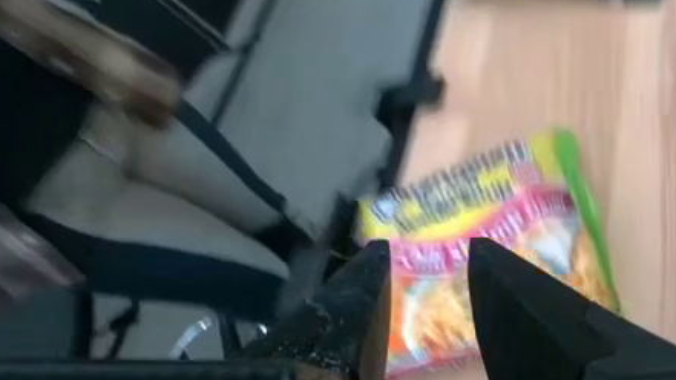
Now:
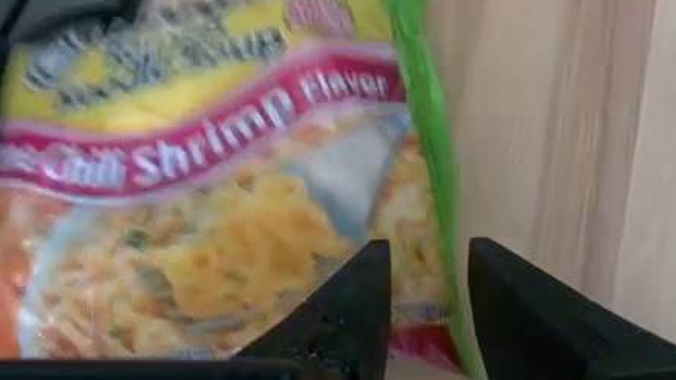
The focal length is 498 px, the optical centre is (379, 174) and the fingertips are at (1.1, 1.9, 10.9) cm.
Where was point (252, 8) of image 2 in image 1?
[491, 172]
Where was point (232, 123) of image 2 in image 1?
[495, 233]
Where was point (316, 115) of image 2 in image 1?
[535, 224]
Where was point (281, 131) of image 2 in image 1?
[519, 233]
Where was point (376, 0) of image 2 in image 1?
[553, 159]
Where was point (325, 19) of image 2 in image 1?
[530, 174]
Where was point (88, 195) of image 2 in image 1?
[428, 273]
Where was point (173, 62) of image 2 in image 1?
[456, 203]
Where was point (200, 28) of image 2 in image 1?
[466, 185]
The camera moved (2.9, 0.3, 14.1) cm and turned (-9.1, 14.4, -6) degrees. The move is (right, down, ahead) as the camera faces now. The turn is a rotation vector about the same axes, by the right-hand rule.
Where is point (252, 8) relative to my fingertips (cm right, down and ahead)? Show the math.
Match in image 1: (491, 172)
Lens distortion: small
With the camera's turn undone = (491, 172) rotated by (9.1, -14.4, 6) degrees = (368, 98)
Shift in x = 368 - 252 = 116 px
Pixels from centre = 368 - 379 = -11 px
Depth = (focal length * move right - pixels from centre * move ahead) / shift = (498 * 2.9 - (-11) * 14.1) / 116 = (1444.2 - (-155.1)) / 116 = 1599.3 / 116 = 13.8 cm
Right of the camera = (x - centre x) * depth / focal length = (252 - 379) * 13.8 / 498 = -3.5 cm
Down from the camera = (y - centre y) * depth / focal length = (8 - 174) * 13.8 / 498 = -4.6 cm
Offset = (right, down, depth) - fingertips = (-3.5, -4.6, 13.8) - (1.1, 1.9, 10.9) = (-4.6, -6.5, 2.9) cm
Between the fingers? no
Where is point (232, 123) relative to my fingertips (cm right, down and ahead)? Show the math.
Match in image 1: (495, 233)
Lens distortion: small
With the camera's turn undone = (495, 233) rotated by (9.1, -14.4, 6) degrees = (365, 158)
Shift in x = 365 - 232 = 133 px
Pixels from centre = 365 - 379 = -14 px
Depth = (focal length * move right - pixels from centre * move ahead) / shift = (498 * 2.9 - (-14) * 14.1) / 133 = (1444.2 - (-197.4)) / 133 = 1641.6 / 133 = 12.3 cm
Right of the camera = (x - centre x) * depth / focal length = (232 - 379) * 12.3 / 498 = -3.6 cm
Down from the camera = (y - centre y) * depth / focal length = (123 - 174) * 12.3 / 498 = -1.3 cm
Offset = (right, down, depth) - fingertips = (-3.6, -1.3, 12.3) - (1.1, 1.9, 10.9) = (-4.7, -3.2, 1.4) cm
Between the fingers? no
